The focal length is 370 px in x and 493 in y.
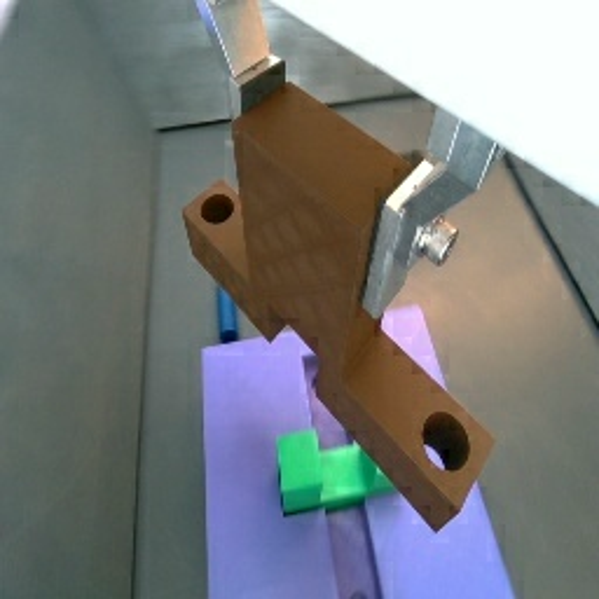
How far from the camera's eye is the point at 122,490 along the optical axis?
1.133ft

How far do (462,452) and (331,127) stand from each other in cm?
12.3

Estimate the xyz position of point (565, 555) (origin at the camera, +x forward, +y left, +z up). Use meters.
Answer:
(0.331, -0.248, -0.173)

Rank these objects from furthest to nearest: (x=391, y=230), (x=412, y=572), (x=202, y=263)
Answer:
(x=412, y=572) → (x=202, y=263) → (x=391, y=230)

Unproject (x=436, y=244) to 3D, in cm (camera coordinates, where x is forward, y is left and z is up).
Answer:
(10.9, -4.3, 1.3)

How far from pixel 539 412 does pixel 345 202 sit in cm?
38.0

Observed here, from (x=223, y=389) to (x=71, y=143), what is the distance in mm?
310

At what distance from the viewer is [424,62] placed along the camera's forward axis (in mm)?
70

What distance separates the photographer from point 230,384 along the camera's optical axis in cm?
35.0

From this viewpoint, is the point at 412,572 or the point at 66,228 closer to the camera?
the point at 412,572

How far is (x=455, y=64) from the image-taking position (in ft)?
0.218

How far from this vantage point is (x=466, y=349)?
0.422 meters

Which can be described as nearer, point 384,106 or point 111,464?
point 111,464

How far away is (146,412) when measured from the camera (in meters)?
0.396

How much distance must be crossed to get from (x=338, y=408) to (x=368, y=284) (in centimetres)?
7.2

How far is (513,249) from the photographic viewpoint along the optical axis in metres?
0.485

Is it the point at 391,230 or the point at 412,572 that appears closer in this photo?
the point at 391,230

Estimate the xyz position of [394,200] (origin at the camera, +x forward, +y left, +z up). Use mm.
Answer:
(111, -31, 23)

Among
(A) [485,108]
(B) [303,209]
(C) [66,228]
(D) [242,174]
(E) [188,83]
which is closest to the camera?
(A) [485,108]

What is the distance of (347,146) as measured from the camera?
0.446 ft

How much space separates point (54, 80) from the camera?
462 mm

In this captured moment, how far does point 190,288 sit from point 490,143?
1.373ft

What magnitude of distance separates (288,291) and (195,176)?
43.5 centimetres
